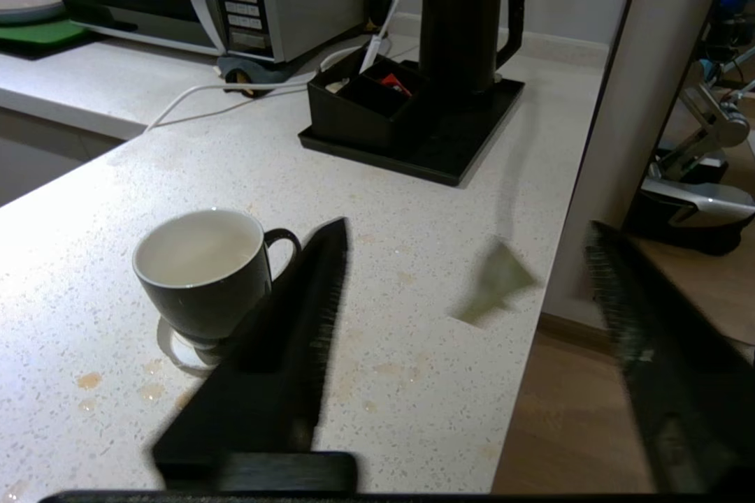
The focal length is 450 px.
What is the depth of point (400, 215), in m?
0.53
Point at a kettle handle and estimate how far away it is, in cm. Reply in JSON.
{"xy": [512, 44], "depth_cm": 78.1}
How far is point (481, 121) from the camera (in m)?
0.70
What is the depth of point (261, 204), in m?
0.53
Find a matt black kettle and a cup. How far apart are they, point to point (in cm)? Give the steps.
Matt black kettle: at (462, 60), depth ≈ 69.3 cm
Cup: at (201, 256), depth ≈ 35.7 cm
Offset in the image plane ≈ 37.8 cm
Depth offset = 69.3 − 35.7 = 33.6 cm
Total distance = √(offset in the image plane² + depth offset²) = √(37.8² + 33.6²) = 50.6 cm
